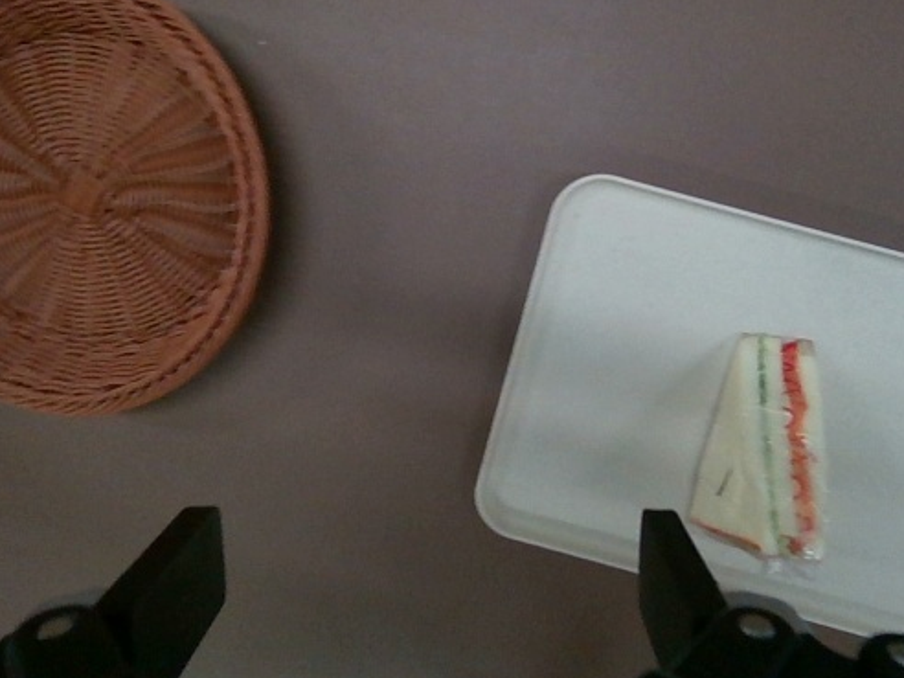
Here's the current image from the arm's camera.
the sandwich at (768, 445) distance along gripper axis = 261 mm.
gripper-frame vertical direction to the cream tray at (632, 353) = Down.
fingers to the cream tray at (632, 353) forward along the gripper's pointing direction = 324 mm.
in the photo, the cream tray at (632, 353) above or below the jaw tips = Above.
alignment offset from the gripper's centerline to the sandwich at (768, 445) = Right: 185 mm / down: 89 mm.
